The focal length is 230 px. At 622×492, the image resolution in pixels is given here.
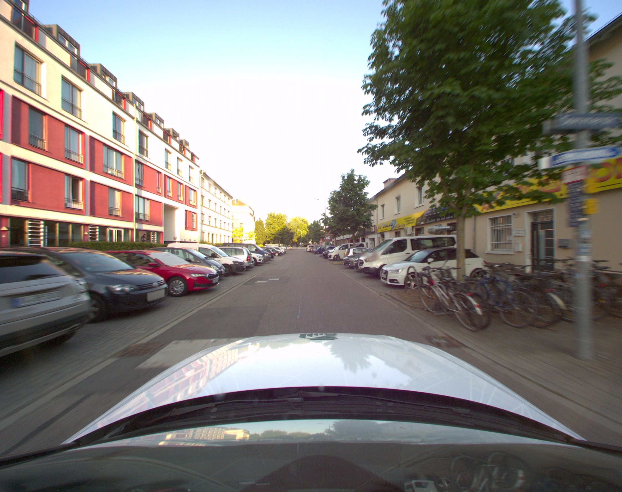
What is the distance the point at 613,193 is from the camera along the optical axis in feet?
23.4

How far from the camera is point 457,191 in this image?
277 inches

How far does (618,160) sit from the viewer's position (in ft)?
22.6

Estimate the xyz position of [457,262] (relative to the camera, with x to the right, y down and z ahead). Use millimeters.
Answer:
(4291, 536, 7048)

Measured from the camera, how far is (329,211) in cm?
3541

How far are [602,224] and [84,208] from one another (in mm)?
29022

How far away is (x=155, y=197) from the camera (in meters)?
26.7

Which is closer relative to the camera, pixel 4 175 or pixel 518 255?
pixel 518 255

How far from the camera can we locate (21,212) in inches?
550

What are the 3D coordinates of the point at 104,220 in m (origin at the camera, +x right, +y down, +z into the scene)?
(-17.91, -1.98, 19.79)

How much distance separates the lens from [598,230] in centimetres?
752

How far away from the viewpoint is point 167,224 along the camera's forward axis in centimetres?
3131

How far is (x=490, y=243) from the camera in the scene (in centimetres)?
1194

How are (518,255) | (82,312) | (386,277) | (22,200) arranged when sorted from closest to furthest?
(82,312), (386,277), (518,255), (22,200)

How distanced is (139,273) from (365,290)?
273 inches

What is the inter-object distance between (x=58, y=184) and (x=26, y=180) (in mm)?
1762

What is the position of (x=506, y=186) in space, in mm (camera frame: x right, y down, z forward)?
(5355, -1602, 6522)

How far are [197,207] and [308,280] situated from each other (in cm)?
3274

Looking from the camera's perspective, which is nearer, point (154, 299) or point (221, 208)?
point (154, 299)

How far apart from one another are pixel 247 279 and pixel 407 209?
51.8 feet

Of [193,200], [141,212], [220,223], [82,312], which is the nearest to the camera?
[82,312]

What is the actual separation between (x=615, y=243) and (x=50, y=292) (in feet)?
44.0

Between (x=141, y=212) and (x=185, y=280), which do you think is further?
(x=141, y=212)
